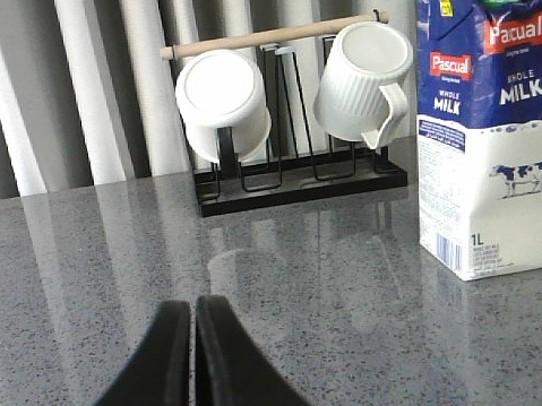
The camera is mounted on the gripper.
width of the cup at <361, 103>, in inches?
3.1 in.
From the camera, how far is the cup at <361, 103>, in inches?
21.1 in.
Longest side of the cup at <361, 103> — how long, in inches?
4.6 in.
